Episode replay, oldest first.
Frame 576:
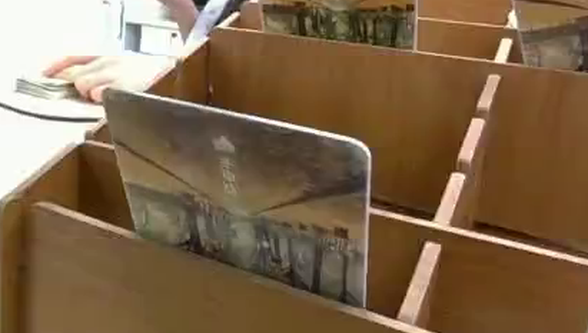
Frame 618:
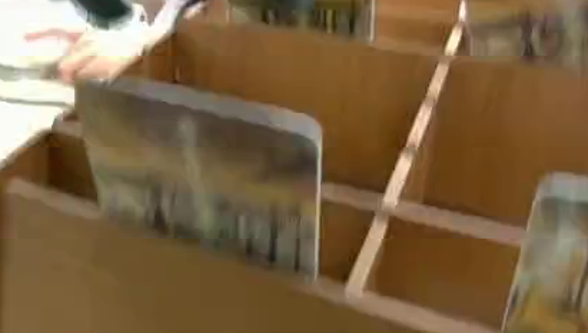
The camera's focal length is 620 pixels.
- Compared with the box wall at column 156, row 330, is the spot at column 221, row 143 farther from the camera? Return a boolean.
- false
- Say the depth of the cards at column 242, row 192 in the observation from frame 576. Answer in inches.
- ~4.8 in
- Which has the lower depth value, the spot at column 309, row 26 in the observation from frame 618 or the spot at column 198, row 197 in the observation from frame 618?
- the spot at column 198, row 197 in the observation from frame 618
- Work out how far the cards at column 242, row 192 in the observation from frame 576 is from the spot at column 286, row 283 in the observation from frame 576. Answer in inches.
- ~0.9 in
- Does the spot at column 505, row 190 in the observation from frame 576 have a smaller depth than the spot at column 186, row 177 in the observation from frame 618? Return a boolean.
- false
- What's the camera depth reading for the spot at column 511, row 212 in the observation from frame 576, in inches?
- ~8.5 in
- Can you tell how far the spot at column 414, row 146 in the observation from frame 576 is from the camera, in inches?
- ~8.7 in
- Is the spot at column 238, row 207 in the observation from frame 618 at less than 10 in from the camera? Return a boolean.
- true
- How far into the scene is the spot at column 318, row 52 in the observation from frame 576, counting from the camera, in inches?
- ~8.9 in
